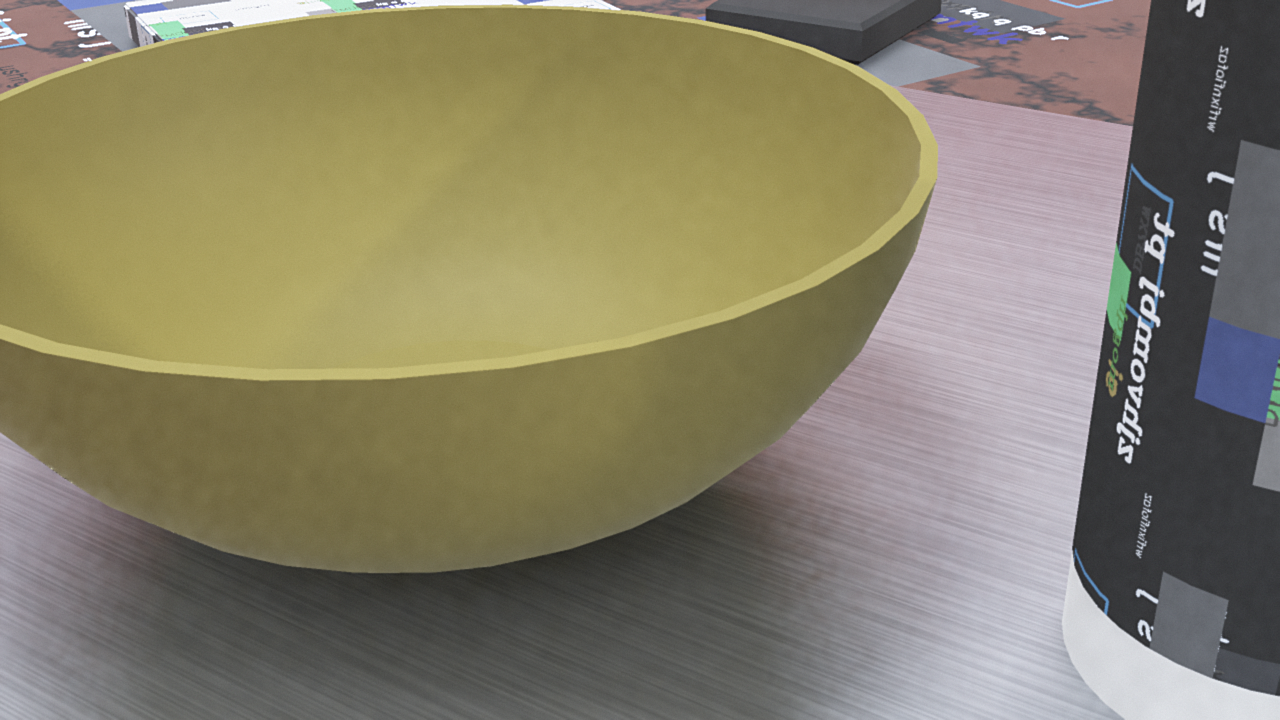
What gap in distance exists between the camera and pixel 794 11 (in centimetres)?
54.7

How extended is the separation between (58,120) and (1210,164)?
230 mm

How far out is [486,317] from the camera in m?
0.344

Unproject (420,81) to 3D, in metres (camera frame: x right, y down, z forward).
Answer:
(-0.052, -0.067, 0.359)

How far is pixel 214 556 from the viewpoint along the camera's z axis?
0.893ft

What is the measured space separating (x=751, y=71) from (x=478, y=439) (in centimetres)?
15.7

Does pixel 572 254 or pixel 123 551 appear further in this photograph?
pixel 572 254

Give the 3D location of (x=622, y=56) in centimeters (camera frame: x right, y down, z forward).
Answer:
(-0.4, -7.1, 35.1)

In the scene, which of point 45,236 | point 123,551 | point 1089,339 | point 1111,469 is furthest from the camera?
point 1089,339

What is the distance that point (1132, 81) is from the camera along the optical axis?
517 millimetres

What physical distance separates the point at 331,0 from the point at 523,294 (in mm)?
269

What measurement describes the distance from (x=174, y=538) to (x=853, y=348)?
0.130 metres

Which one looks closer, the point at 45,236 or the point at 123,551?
the point at 123,551

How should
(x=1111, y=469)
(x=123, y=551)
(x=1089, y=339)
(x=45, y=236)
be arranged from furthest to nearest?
(x=1089, y=339) → (x=45, y=236) → (x=123, y=551) → (x=1111, y=469)

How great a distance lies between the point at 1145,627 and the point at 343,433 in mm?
120

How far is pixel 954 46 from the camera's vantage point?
0.557m

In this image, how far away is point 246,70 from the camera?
34.5 cm

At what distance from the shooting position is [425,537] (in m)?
0.220

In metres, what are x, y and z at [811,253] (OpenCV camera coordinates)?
(0.035, -0.022, 0.309)

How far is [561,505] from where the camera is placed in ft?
0.722

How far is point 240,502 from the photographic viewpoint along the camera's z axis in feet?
0.698

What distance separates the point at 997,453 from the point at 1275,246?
0.118m
